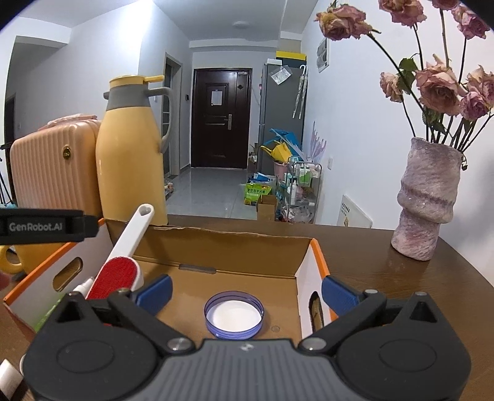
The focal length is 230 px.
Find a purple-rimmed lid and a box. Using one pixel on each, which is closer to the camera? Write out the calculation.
Purple-rimmed lid: pixel (228, 295), depth ≈ 27.4 cm
Box: pixel (266, 205), depth ≈ 207.7 cm
Depths: 27.4 < 207.7
Closer to the camera: purple-rimmed lid
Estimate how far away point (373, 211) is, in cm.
99.9
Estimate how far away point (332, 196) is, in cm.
159.7
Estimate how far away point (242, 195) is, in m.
3.223
